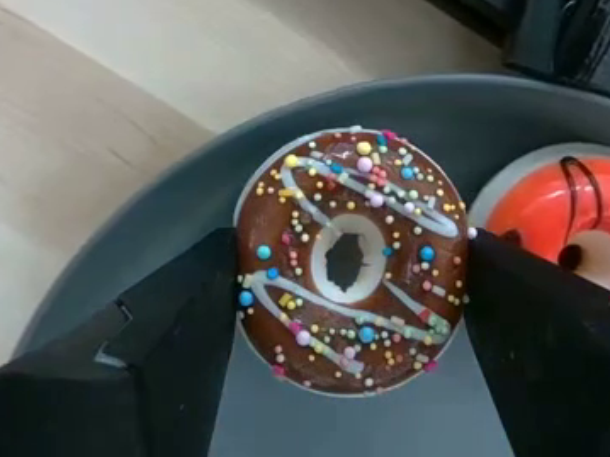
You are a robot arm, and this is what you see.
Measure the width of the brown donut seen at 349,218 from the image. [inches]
~1.6 in.
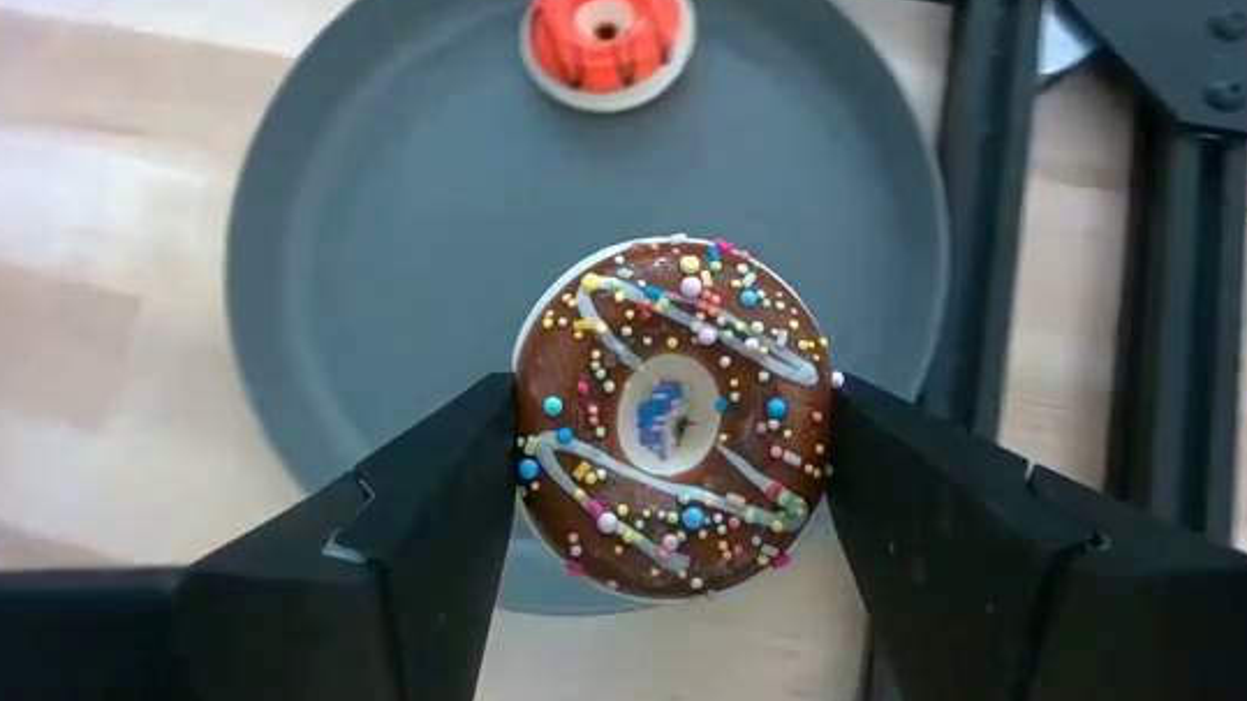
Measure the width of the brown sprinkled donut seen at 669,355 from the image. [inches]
~1.6 in.
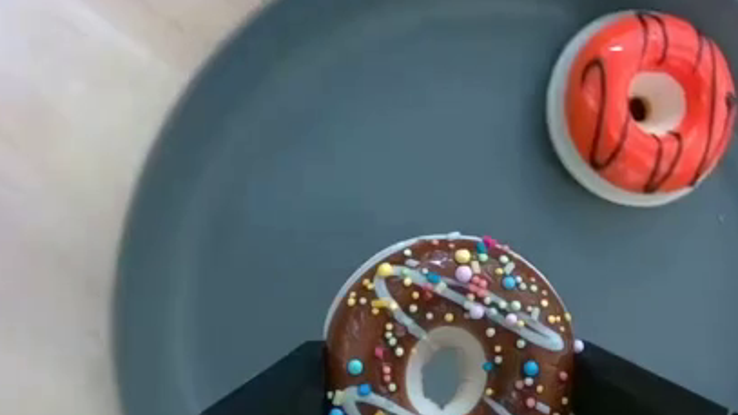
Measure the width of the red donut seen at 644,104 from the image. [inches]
~1.9 in.
